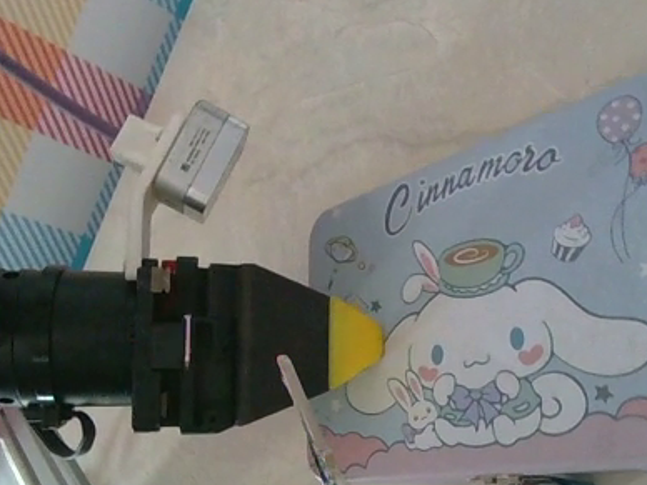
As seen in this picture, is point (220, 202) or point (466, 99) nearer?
point (466, 99)

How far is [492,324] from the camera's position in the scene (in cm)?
23.5

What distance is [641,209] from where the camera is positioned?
0.207m

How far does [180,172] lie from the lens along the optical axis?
26.8cm

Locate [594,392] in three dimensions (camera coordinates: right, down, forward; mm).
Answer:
(86, 47, 201)

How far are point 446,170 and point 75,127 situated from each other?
0.548 m

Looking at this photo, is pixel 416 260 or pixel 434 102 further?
pixel 434 102

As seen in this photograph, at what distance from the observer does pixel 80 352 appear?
0.811 feet

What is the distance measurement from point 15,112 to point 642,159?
2.055 feet

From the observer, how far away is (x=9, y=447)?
2.269 ft

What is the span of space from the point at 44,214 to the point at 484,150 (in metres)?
0.583

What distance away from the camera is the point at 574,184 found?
0.747 feet

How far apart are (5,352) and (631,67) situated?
0.984 ft

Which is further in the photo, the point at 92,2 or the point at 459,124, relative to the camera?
the point at 92,2

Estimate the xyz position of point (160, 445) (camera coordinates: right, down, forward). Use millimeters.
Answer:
(-126, 157, 498)

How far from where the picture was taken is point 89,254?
68.8 cm

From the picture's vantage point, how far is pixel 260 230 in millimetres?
487

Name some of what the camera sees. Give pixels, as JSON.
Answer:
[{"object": "key", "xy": [314, 434]}]
